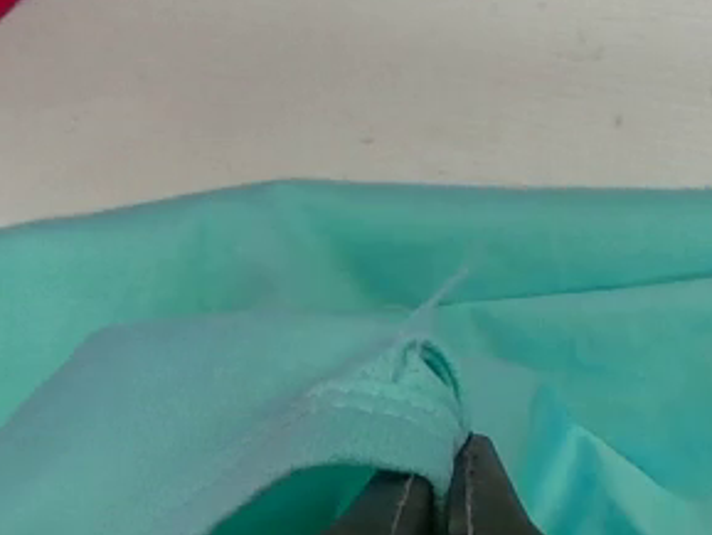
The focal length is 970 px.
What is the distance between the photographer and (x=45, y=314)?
0.302 metres

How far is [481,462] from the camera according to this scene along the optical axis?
126mm

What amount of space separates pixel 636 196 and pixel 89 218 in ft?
0.545

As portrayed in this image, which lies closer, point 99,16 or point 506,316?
point 506,316

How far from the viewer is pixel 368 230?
0.286 metres

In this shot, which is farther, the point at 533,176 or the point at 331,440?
the point at 533,176

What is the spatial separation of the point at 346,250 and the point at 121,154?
81 millimetres

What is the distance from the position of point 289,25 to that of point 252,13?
1.3cm

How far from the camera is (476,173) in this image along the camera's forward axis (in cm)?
29.6

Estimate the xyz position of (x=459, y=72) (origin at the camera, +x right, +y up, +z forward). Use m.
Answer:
(0.033, 0.060, 0.303)

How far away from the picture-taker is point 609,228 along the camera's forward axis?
10.84 inches

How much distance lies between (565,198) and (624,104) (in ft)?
0.121

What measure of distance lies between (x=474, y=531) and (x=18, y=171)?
25.7cm

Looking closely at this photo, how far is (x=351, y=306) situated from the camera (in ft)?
0.940

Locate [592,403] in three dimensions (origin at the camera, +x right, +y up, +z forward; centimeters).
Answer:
(6.5, -3.7, 25.9)

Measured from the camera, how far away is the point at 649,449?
254 millimetres

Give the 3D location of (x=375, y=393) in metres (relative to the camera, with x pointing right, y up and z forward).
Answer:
(0.003, -0.019, 0.145)

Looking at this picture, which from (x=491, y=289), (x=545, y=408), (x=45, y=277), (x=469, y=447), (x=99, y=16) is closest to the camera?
(x=469, y=447)

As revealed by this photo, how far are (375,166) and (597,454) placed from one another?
112 millimetres

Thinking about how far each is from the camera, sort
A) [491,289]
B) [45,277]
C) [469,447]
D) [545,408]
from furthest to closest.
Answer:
[45,277] > [491,289] > [545,408] > [469,447]

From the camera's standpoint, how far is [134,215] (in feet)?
1.003

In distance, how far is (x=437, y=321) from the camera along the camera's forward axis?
10.69 inches

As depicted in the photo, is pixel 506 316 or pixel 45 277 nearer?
pixel 506 316
